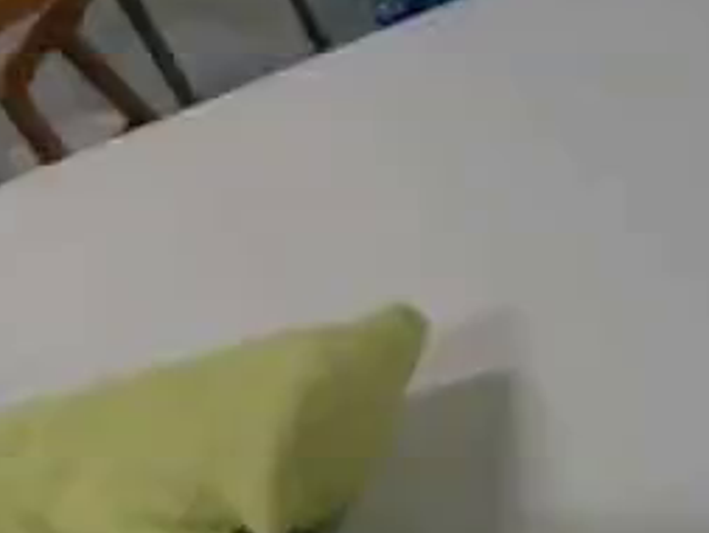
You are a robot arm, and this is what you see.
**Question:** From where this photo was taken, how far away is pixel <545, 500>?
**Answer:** Approximately 24.0 cm.

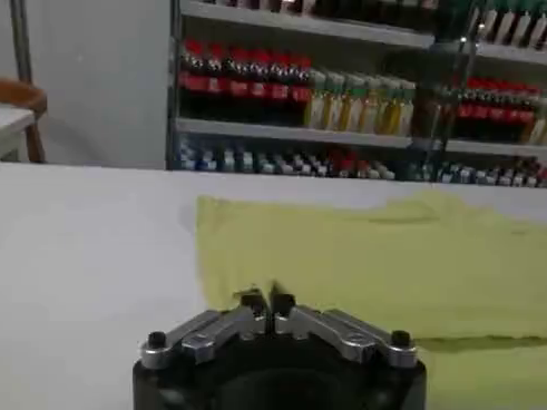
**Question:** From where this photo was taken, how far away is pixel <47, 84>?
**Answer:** Approximately 157.1 cm.

